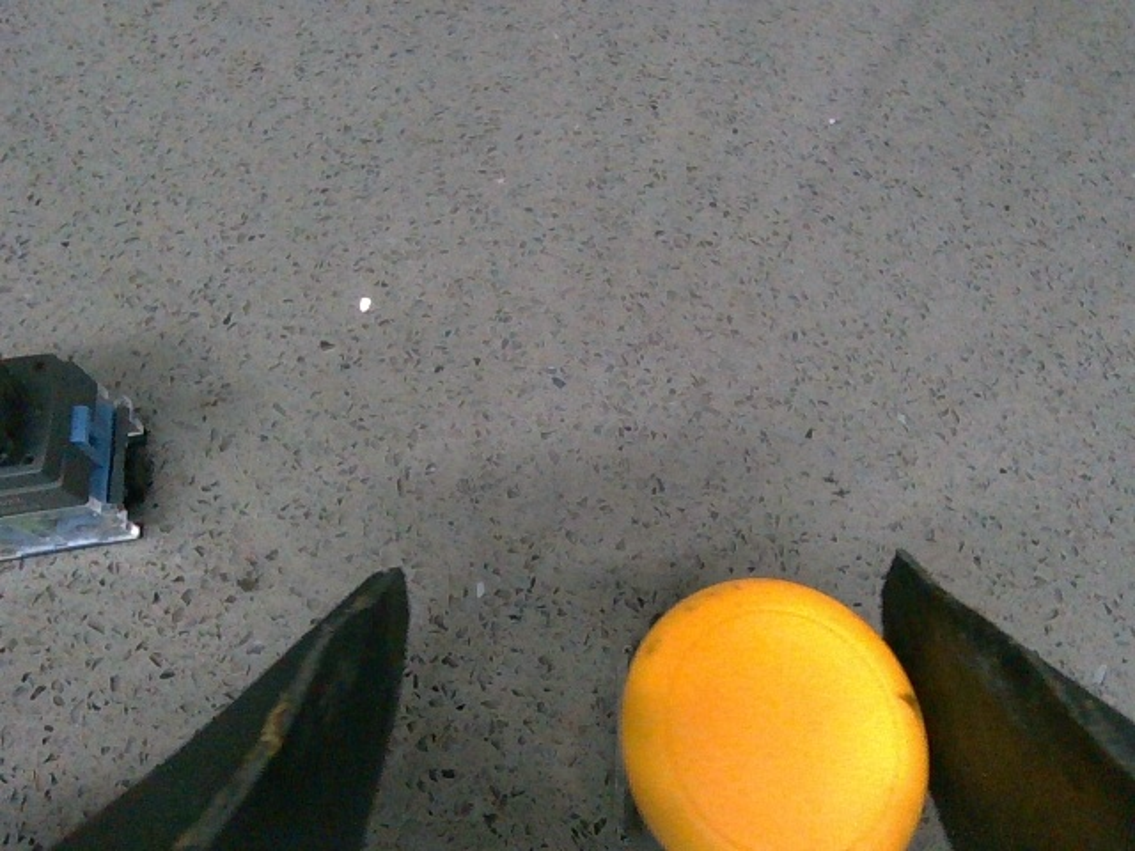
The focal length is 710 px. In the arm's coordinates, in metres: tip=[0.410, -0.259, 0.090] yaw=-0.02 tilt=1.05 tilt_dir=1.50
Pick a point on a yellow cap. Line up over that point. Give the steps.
Yellow cap: pixel (775, 718)
Going straight down, the gripper lands at: (571, 678)
Gap right in the image ≈ 0.013 m
Gap up in the image ≈ -0.020 m
Image right, in the arm's axes = (cos(yaw), sin(yaw)) = (cos(-0.02), sin(-0.02)) = (1.000, -0.020)
Image up, in the arm's axes = (-sin(yaw), cos(yaw)) = (0.020, 1.000)
Move = gap right × image right + gap up × image up = 0.013 × (1.000, -0.020) + (-0.020) × (0.020, 1.000) = (0.013, -0.020) m
Goal = tip + move = (0.410, -0.259) + (0.013, -0.020) = (0.423, -0.279) m
Length of the move = √(0.013² + (-0.020)²) = 0.024 m
Lined up before the move (within 0.02 m)? 0.024 ≥ 0.02, so no
